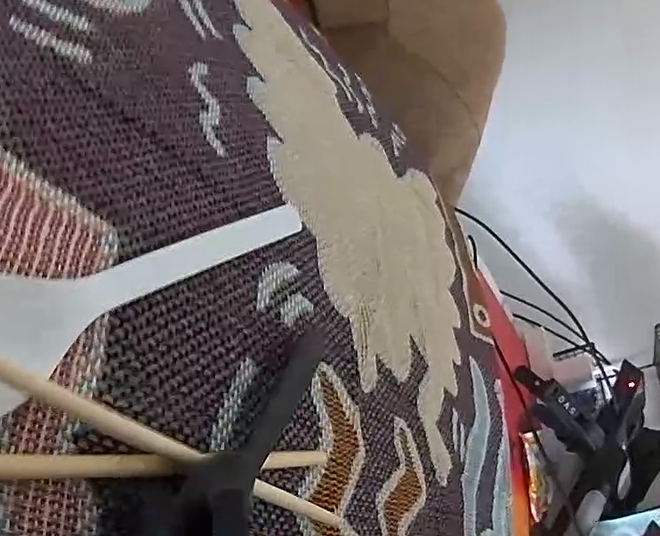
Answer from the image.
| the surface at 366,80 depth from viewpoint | 54.0 centimetres |
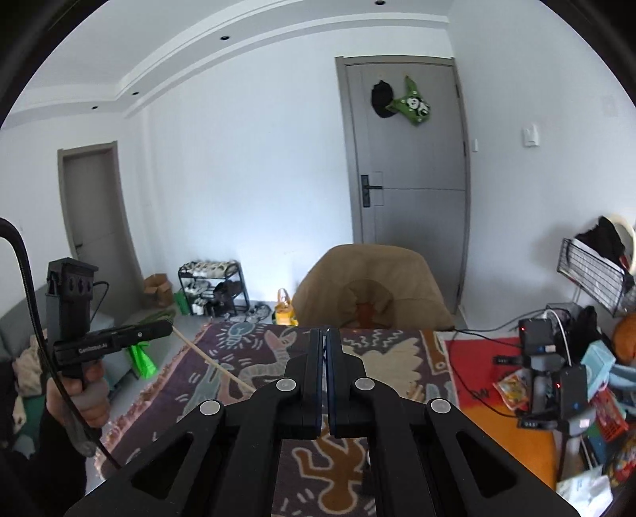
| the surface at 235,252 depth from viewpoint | 207.5 centimetres |
